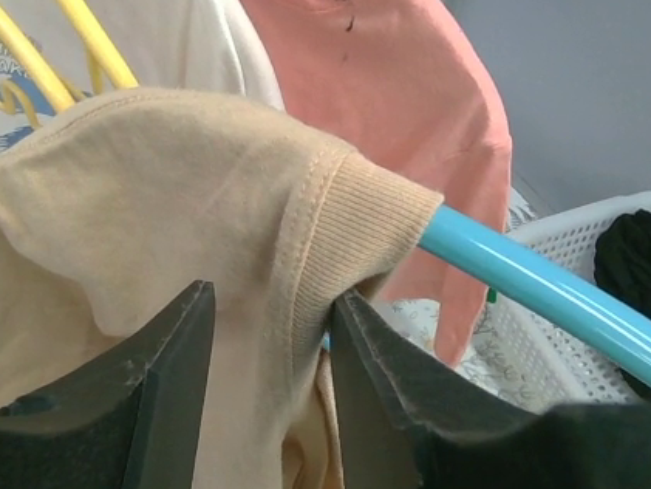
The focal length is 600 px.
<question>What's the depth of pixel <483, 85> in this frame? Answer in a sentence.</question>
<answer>The distance between the lens and pixel <483, 85> is 35.1 cm.</answer>
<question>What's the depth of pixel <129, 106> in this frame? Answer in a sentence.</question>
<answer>The distance between the lens and pixel <129, 106> is 16.1 cm.</answer>
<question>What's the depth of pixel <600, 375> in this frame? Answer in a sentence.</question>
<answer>The distance between the lens and pixel <600, 375> is 64.1 cm.</answer>
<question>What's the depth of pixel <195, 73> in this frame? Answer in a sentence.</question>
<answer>The distance between the lens and pixel <195, 73> is 31.3 cm.</answer>
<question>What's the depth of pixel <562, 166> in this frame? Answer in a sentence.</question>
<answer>The distance between the lens and pixel <562, 166> is 80.4 cm.</answer>
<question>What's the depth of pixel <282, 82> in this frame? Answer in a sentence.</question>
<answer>The distance between the lens and pixel <282, 82> is 45.7 cm.</answer>
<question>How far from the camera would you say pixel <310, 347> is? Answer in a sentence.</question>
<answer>Pixel <310, 347> is at a depth of 15.1 cm.</answer>
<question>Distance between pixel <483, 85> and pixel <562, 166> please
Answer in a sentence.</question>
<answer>The real-world distance between pixel <483, 85> and pixel <562, 166> is approximately 50.2 cm.</answer>
